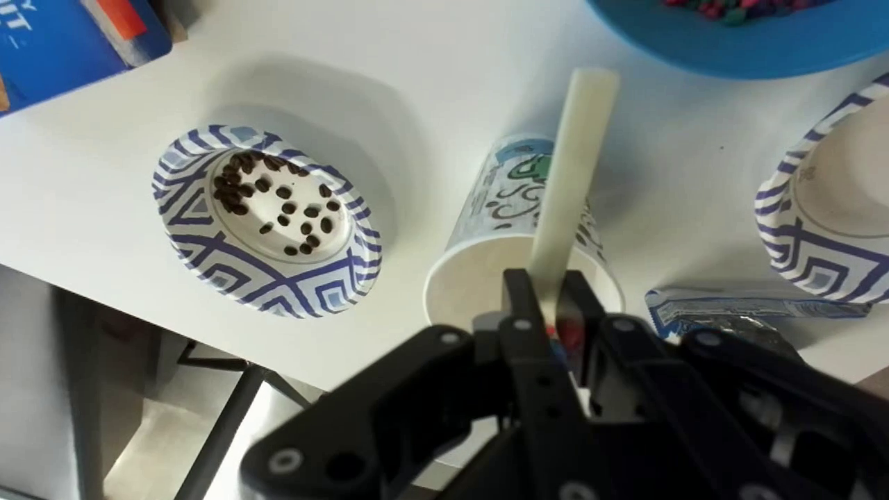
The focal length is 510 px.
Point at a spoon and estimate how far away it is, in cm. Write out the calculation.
Position in the image: (568, 188)
Endpoints: (545, 189), (586, 200)
Size in the image = sqrt((586 - 545)^2 + (200 - 189)^2) = 42 px
True size ≈ 1.2 cm
Depth = focal length * true size / size in the image = 510 * 1.2 / 42 = 14.6 cm
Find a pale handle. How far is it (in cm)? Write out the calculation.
Position in the image: (582, 139)
Endpoints: (545, 190), (585, 201)
Size in the image = sqrt((585 - 545)^2 + (201 - 190)^2) = 41 px
True size ≈ 1.2 cm
Depth = focal length * true size / size in the image = 510 * 1.2 / 41 = 14.9 cm
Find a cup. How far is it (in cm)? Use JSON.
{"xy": [504, 205], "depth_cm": 22.3}
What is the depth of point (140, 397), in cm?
198.2
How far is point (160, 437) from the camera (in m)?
2.443
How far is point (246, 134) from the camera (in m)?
0.284
